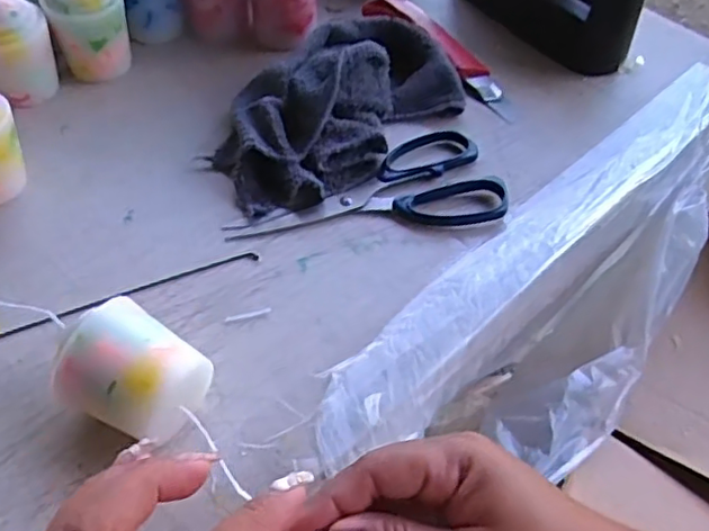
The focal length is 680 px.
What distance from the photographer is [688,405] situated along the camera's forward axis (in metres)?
0.49

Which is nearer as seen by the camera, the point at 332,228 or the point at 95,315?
the point at 95,315

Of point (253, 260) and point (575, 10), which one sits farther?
point (575, 10)

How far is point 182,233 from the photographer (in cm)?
43.7

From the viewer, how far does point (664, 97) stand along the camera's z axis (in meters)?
0.55

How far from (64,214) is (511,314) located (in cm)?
29.3

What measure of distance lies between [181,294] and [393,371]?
0.13 meters

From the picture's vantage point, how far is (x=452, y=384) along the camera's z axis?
15.87 inches

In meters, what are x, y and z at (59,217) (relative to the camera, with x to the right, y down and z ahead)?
(-0.191, -0.031, 0.443)

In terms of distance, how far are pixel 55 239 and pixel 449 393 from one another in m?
0.26

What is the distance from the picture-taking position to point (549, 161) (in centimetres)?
49.1

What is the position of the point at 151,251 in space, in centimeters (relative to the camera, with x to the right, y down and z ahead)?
(-12.7, -0.9, 42.7)

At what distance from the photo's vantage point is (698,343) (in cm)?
52.2

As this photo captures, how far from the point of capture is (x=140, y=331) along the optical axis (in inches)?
13.03

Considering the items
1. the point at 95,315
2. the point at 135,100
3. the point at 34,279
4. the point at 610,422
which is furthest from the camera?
the point at 135,100

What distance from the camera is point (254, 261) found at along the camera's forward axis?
42.4 cm

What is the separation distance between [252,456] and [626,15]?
434 mm

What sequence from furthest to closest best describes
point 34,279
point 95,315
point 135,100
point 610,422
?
point 135,100 > point 610,422 > point 34,279 > point 95,315

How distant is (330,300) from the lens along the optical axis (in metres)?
0.41

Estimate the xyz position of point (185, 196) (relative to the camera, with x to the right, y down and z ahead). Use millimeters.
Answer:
(-113, -46, 458)

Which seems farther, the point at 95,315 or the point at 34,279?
the point at 34,279

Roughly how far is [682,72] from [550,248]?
0.812 feet

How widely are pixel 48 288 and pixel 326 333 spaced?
0.17 metres
